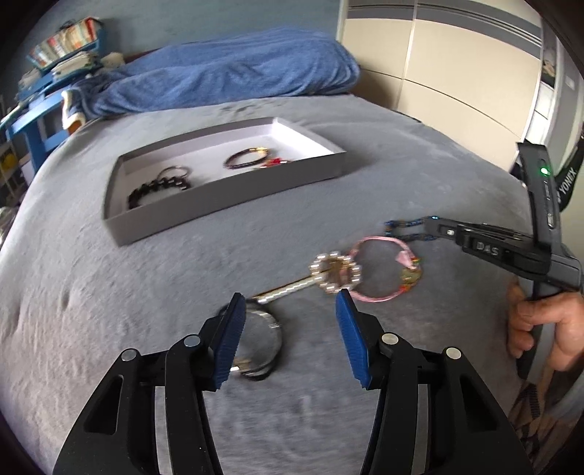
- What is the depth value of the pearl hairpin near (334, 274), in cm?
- 17.5 centimetres.
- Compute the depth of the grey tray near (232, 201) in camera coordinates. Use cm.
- 22.7 centimetres.
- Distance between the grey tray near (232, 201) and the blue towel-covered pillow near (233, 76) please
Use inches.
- 32.9 inches.
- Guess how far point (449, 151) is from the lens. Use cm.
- 48.2 centimetres.
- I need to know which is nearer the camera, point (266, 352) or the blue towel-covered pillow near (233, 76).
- Point (266, 352).
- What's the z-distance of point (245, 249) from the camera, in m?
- 0.193 metres.
